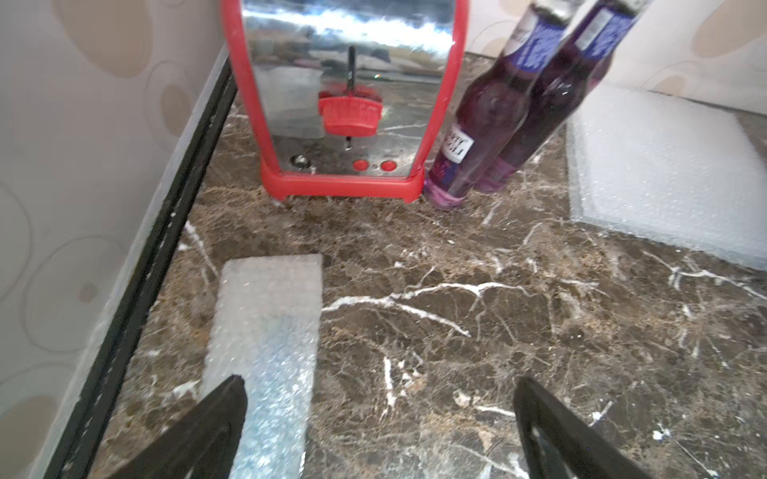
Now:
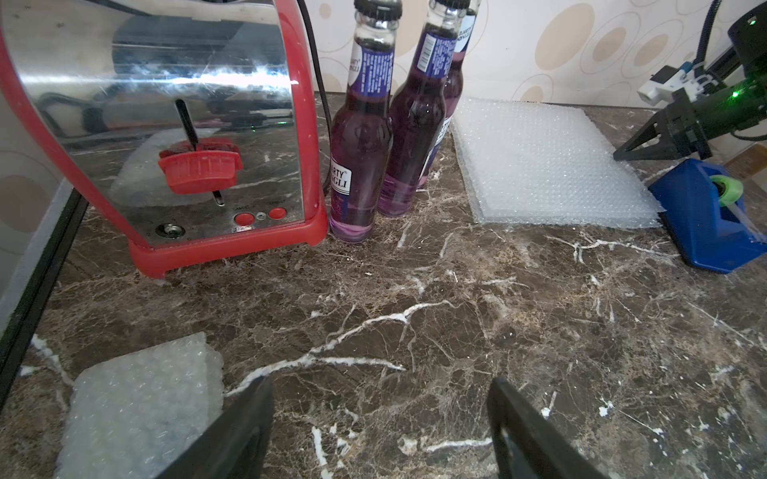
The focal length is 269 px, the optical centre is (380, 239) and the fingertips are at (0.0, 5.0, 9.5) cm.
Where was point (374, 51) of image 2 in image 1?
[549, 24]
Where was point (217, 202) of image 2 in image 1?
[345, 145]
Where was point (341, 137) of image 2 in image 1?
[473, 105]
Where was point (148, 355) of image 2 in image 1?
[279, 261]
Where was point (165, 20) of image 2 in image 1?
out of view
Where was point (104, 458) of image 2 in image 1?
[249, 328]
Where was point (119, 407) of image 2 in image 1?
[258, 295]
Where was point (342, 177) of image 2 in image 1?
[460, 145]
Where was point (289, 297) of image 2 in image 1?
[378, 244]
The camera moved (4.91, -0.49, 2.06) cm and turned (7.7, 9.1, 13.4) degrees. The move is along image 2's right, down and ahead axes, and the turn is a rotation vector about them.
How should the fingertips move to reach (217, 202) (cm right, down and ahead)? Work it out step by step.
In image 1: (345, 145)
Lens distortion: small
Without the rotation = (345, 145) rotated by (-7.7, -9.1, -13.4) degrees = (286, 196)
Parallax in x = 286 - 217 = 69 px
Pixels from centre = 286 - 380 = -94 px
Depth = (focal length × move right - pixels from centre × move ahead) / parallax = (269 × 4.91 - (-94) × 2.06) / 69 = (1320.79 - (-193.64)) / 69 = 1514.43 / 69 = 21.9 cm
Right of the camera ≈ -13.3 cm
Down from the camera ≈ -2.8 cm
From the fingertips = (right, down, depth) - fingertips = (-13.3, -2.8, 21.9) - (0.0, 5.0, 9.5) = (-13.3, -7.8, 12.4) cm
Is that point where the fingertips would close? no
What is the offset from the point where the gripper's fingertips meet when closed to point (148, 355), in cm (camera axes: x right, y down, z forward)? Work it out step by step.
In image 1: (279, 261)
Lens distortion: small
Without the rotation = (279, 261) rotated by (-7.7, -9.1, -13.4) degrees = (237, 332)
Parallax in x = 237 - 148 = 89 px
Pixels from centre = 237 - 380 = -143 px
Depth = (focal length × move right - pixels from centre × move ahead) / parallax = (269 × 4.91 - (-143) × 2.06) / 89 = (1320.79 - (-294.58)) / 89 = 1615.37 / 89 = 18.2 cm
Right of the camera ≈ -15.7 cm
Down from the camera ≈ 7.4 cm
From the fingertips = (right, down, depth) - fingertips = (-15.7, 7.4, 18.2) - (0.0, 5.0, 9.5) = (-15.7, 2.4, 8.7) cm
Is that point where the fingertips would close? no
